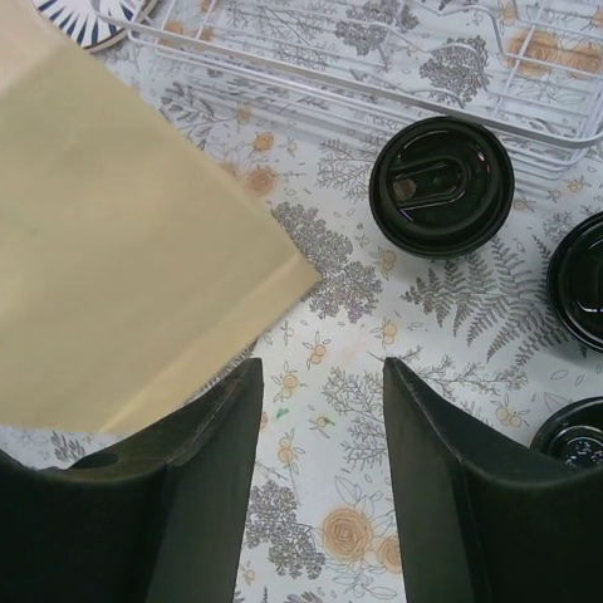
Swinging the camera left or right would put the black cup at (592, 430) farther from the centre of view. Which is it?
left

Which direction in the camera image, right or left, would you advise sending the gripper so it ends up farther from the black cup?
left

